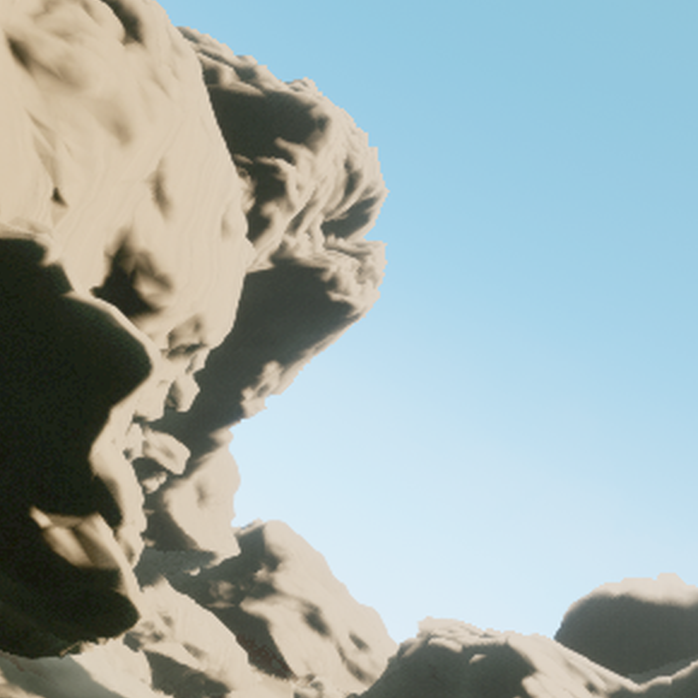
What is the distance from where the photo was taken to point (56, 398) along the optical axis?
48.4ft

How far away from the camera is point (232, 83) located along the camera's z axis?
161ft

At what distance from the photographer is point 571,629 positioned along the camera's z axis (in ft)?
256

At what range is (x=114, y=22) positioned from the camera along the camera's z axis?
27.7 meters

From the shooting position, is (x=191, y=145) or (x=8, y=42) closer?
(x=8, y=42)

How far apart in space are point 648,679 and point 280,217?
42643 mm

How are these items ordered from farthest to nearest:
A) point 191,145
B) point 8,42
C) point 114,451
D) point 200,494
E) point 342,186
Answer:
point 200,494, point 342,186, point 191,145, point 8,42, point 114,451

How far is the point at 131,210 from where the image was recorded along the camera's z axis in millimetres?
25116

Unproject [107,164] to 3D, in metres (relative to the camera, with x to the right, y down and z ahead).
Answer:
(-6.95, -5.22, 21.58)

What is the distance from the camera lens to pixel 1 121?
18853 millimetres

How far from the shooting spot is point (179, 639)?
212 ft

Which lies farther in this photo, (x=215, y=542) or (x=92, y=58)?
(x=215, y=542)

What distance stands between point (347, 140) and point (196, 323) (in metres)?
32.8

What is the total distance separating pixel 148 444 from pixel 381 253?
24539mm

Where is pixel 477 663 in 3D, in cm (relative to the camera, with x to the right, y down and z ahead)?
(864, 2168, 5325)

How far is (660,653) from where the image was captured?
70159 mm

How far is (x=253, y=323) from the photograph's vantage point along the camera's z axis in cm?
5838

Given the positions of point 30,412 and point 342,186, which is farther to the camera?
point 342,186

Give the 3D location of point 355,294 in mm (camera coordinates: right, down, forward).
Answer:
(213, -4243, 61356)

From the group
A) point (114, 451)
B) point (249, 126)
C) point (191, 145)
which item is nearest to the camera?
point (114, 451)

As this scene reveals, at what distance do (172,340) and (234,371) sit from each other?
107 feet

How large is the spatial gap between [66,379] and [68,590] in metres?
4.07

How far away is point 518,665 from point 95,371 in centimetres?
4438
